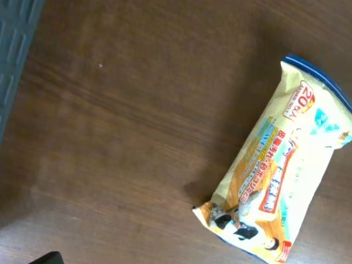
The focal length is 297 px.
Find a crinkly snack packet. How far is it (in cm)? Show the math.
Position in the image: (285, 162)
Opposite edges: (233, 245), (335, 83)
Apparent size = √((335 − 233)² + (245 − 83)²) = 191 px
Real size ≈ 20.0 cm
Depth = focal length × real size ÷ apparent size = 297 × 20.0 ÷ 191 = 31.1 cm
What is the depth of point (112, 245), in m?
0.334
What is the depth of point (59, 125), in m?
0.305
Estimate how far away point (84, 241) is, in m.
0.328
